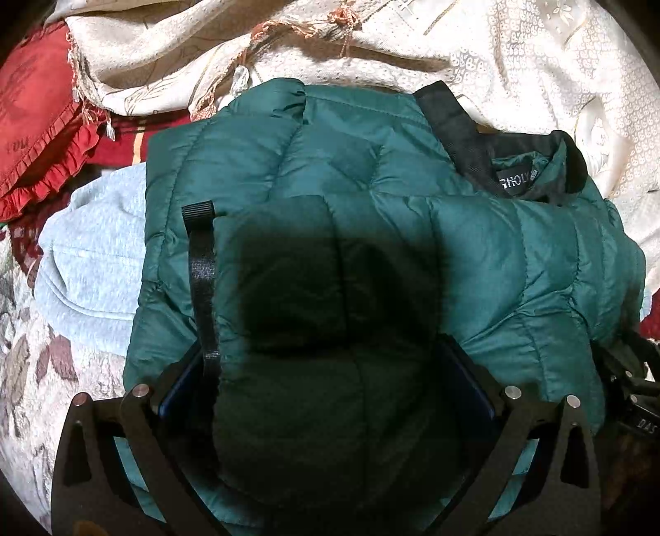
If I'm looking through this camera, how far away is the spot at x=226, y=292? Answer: approximately 8.3 centimetres
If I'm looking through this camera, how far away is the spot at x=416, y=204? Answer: approximately 9.4 centimetres
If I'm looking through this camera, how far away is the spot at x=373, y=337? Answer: approximately 9.1 centimetres
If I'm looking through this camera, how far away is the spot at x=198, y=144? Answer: approximately 11.7 centimetres
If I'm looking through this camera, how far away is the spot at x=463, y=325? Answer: approximately 9.6 centimetres
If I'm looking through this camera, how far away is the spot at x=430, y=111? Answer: approximately 14.1 centimetres
